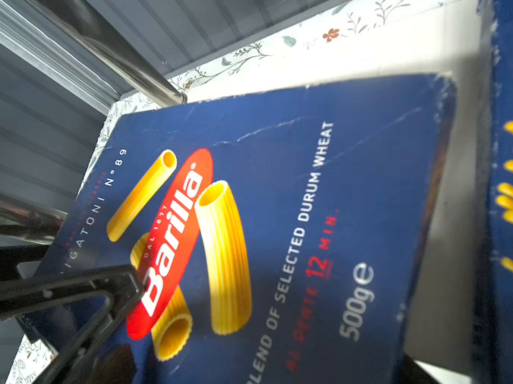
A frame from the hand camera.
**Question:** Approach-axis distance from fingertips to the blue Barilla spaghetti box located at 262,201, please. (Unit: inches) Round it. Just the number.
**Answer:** 1

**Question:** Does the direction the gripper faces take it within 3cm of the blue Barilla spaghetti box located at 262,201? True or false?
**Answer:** false

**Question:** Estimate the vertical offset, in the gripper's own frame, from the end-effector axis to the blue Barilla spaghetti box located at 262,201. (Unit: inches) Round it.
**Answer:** 2 up

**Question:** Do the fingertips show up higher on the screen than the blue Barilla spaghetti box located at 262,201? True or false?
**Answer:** false

